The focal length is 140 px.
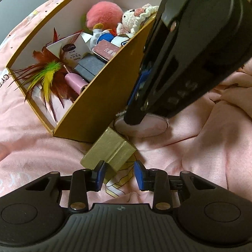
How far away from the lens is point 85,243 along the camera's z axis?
3.6 centimetres

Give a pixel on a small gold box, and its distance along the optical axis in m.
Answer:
(109, 150), 0.174 m

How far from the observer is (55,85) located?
0.18 meters

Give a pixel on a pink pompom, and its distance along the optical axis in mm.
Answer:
[103, 14], 238 mm

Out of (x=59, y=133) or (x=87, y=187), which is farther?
(x=59, y=133)

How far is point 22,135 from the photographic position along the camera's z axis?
6.75 inches

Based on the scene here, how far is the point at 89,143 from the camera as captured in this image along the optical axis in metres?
0.23

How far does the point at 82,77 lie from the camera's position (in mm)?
202

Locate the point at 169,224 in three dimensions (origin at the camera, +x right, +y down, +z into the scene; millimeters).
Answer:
(18, 39, 47)

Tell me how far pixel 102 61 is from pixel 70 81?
5.6 centimetres

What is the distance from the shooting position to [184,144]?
203 mm

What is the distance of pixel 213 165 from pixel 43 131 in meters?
0.22

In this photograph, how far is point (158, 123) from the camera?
0.566 ft

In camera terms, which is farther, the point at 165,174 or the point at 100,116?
the point at 100,116

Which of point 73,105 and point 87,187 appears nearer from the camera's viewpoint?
point 87,187

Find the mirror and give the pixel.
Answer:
(143, 126)

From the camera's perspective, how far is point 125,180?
0.677ft

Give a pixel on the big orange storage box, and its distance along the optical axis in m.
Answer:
(100, 93), 0.174 m

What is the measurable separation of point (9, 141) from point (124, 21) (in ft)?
0.97

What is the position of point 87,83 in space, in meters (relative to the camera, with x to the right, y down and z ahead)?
(-0.054, -0.062, 0.197)

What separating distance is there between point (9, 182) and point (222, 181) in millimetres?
216
